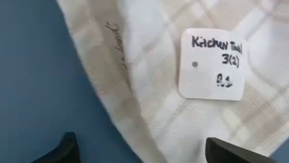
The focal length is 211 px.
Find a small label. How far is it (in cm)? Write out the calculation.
Location: (212, 64)
Endpoints: (212, 99), (215, 29)
Apparent size = sqrt((215 - 212)^2 + (99 - 29)^2) = 70 px
Real size: about 3.9 cm
Depth = focal length * real size / apparent size = 211 * 3.9 / 70 = 11.8 cm
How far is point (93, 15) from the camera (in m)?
0.105
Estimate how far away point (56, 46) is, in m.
0.106
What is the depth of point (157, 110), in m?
0.109
